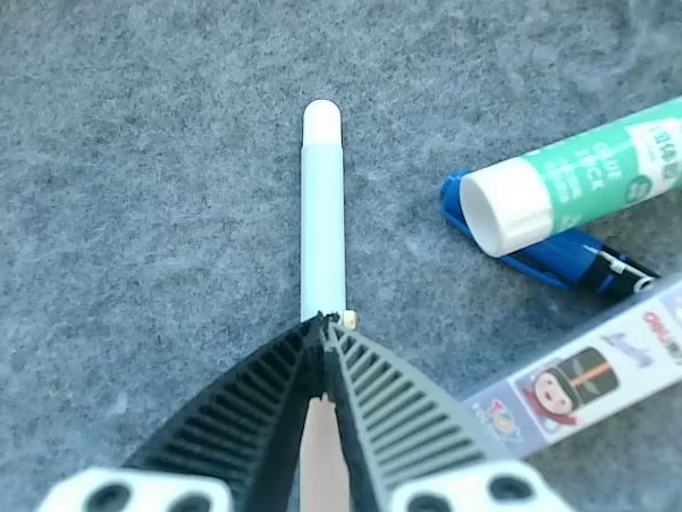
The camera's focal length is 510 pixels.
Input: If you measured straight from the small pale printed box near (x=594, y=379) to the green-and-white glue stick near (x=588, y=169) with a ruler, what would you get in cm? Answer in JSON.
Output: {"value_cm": 4.3}
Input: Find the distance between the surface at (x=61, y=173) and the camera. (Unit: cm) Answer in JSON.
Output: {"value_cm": 17.5}
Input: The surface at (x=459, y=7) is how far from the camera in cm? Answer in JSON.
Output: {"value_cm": 15.4}
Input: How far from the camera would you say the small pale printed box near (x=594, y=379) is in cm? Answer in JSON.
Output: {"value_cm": 10.5}
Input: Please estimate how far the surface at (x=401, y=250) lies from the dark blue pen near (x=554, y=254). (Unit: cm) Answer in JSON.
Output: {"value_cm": 3.9}
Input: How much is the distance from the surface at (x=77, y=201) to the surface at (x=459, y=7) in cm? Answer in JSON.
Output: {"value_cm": 13.6}
